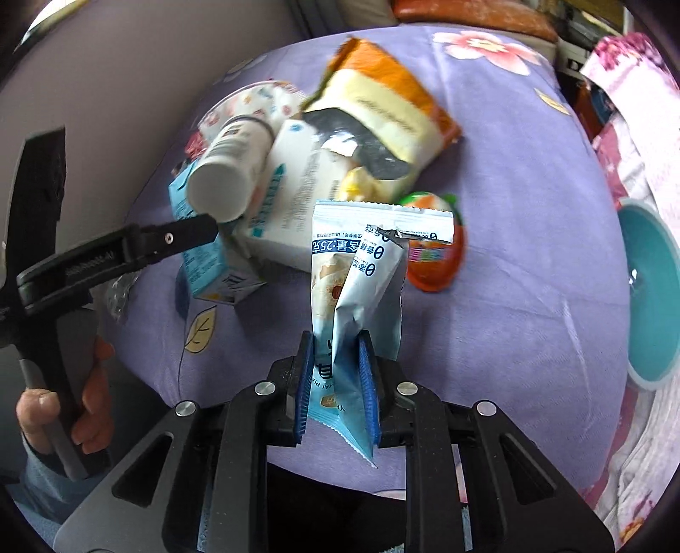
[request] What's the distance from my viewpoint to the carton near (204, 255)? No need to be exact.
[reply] 6 in
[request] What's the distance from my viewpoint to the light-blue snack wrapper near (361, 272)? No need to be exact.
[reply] 4 in
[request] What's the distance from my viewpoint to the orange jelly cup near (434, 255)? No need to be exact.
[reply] 6 in
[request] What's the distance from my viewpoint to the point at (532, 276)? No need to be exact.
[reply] 5 in
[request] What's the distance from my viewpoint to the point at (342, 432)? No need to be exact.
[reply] 5 in
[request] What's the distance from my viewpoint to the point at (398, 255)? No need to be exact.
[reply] 4 in
